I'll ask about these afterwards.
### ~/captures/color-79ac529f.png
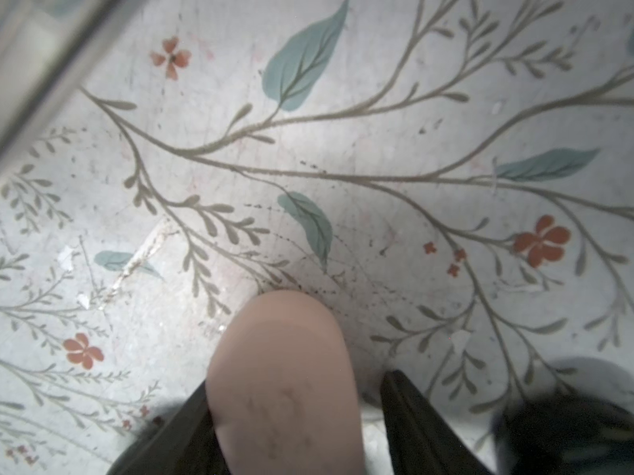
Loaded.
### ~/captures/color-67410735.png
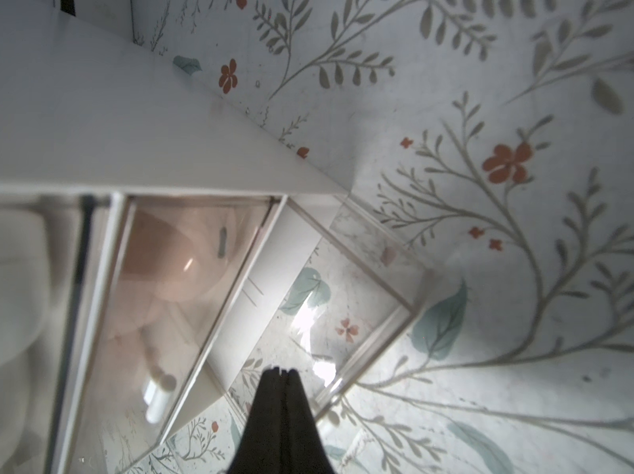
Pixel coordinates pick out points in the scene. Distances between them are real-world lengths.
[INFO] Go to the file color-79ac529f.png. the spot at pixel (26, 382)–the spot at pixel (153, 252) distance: 7.6 centimetres
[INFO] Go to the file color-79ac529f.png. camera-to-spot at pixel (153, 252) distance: 9.0 centimetres
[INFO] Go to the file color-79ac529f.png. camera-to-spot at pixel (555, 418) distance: 8.9 centimetres
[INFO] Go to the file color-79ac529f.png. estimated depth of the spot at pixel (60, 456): 10.9 centimetres
